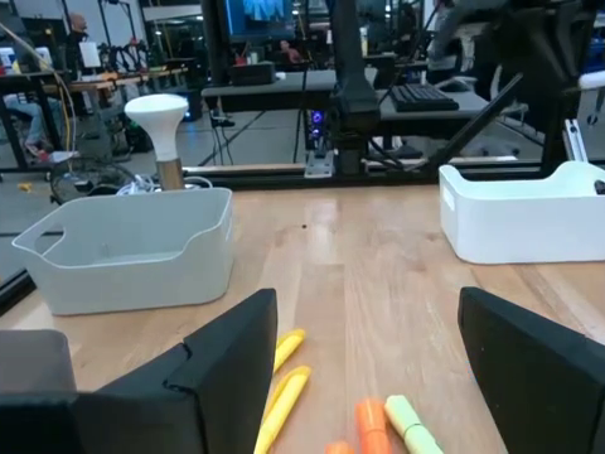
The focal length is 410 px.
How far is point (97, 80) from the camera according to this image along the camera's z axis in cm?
315.1

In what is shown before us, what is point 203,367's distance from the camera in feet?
0.214

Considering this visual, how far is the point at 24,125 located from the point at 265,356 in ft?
14.103

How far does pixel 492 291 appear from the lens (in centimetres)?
39.8

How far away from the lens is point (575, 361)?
0.062 meters

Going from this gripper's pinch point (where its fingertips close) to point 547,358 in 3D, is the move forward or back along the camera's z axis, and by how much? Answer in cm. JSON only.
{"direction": "back", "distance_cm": 4.2}

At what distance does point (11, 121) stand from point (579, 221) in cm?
409.8

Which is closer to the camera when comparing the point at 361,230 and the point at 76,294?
the point at 76,294

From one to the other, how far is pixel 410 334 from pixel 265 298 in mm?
281

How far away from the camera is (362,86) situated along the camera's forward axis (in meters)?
0.687

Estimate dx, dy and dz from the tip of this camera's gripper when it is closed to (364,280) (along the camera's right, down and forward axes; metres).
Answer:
(0.051, 0.038, 0.329)

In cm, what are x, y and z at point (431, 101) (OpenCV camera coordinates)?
(38.2, -37.0, 118.3)

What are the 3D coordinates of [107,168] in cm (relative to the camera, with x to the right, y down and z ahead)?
(-155.0, -46.8, 335.5)

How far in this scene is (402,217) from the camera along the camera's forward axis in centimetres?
58.9

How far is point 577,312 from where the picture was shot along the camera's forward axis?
0.357 metres

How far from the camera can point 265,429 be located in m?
0.265

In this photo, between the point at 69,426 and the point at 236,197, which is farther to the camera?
the point at 236,197

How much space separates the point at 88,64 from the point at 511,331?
12.654 ft

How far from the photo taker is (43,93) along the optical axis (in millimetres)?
3279

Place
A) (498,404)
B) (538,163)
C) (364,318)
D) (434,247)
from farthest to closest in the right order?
1. (538,163)
2. (434,247)
3. (364,318)
4. (498,404)

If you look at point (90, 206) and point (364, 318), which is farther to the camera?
point (90, 206)

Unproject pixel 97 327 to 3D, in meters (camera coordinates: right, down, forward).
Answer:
(-0.193, 0.095, 0.395)

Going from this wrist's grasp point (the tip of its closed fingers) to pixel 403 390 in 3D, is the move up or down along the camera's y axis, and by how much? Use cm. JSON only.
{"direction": "down", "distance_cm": 9.9}

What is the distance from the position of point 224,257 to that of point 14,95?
398.6cm

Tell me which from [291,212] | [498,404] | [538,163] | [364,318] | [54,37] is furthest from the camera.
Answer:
[54,37]

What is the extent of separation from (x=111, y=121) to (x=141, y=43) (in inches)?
31.31

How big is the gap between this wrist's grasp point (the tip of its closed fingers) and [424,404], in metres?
0.212
